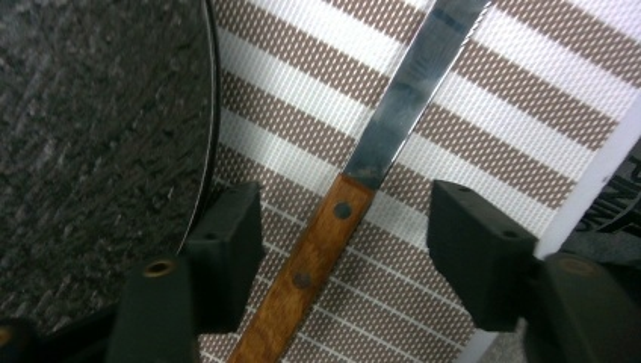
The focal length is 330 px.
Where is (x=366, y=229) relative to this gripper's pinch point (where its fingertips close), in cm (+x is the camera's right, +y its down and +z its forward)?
(0.7, 1.0, 0.8)

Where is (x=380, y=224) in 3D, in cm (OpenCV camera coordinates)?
(2.2, 1.6, 12.1)

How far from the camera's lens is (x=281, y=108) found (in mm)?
115

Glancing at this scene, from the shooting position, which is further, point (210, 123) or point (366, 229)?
point (366, 229)

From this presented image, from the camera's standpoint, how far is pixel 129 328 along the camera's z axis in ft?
0.166

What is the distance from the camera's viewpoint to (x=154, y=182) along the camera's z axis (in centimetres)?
10.9

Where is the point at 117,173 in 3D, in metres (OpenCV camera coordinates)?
(-0.069, -0.003, 0.111)

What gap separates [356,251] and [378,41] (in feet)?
0.245

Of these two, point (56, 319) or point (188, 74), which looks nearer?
point (188, 74)

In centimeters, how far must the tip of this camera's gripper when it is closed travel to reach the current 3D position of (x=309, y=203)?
1.6

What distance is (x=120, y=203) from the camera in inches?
4.42

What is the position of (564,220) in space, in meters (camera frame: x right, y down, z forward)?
(0.087, 0.014, 0.116)

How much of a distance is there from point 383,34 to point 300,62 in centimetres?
2.9

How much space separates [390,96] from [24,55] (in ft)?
0.401

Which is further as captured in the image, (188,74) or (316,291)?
(316,291)

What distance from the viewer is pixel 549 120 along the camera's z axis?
110 mm

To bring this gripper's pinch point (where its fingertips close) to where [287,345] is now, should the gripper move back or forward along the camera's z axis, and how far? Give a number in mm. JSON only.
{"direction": "forward", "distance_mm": 19}

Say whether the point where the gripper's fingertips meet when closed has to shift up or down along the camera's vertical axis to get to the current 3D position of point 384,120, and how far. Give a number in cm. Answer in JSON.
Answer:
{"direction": "up", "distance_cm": 2.8}

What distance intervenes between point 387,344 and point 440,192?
7.4 centimetres

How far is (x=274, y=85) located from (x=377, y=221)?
61 millimetres

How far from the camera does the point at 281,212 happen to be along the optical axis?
0.122 meters

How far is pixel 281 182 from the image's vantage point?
12.0 cm

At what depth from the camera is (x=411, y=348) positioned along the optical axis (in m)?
0.129

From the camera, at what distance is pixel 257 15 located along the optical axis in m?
0.110
